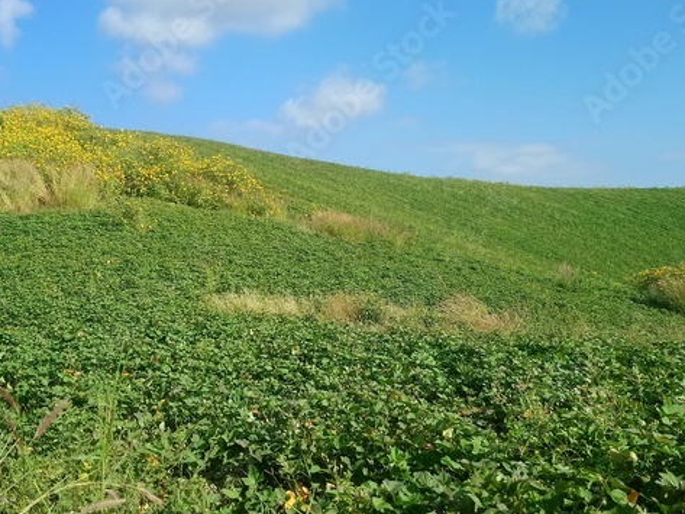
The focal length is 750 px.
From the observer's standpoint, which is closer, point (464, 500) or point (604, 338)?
point (464, 500)

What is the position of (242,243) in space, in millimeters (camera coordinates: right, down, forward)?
(-1956, -250, 14384)

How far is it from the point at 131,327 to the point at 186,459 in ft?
12.6

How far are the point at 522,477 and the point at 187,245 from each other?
10795mm

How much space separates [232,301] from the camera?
9.88 metres

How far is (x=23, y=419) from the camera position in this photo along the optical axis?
4.70 metres

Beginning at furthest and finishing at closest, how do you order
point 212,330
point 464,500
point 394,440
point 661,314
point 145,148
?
point 145,148, point 661,314, point 212,330, point 394,440, point 464,500

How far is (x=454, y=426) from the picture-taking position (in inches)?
170

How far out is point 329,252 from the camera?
1507cm

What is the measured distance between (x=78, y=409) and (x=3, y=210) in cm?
1091

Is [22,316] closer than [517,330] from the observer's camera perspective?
Yes

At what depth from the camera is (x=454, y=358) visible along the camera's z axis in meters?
6.59

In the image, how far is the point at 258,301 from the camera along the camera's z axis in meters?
10.1

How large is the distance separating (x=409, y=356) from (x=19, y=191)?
11.5 metres

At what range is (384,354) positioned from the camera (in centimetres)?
678

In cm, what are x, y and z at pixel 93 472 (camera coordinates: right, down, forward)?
(-118, 102, 346)

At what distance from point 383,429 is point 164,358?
8.96 feet

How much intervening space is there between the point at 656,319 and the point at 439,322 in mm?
6318

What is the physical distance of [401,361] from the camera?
645cm

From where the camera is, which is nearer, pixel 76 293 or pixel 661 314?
pixel 76 293

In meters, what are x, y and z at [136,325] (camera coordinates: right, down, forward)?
(-2.19, 0.72, 7.79)

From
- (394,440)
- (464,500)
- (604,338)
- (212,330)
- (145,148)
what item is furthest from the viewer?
(145,148)

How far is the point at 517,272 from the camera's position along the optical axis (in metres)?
17.3
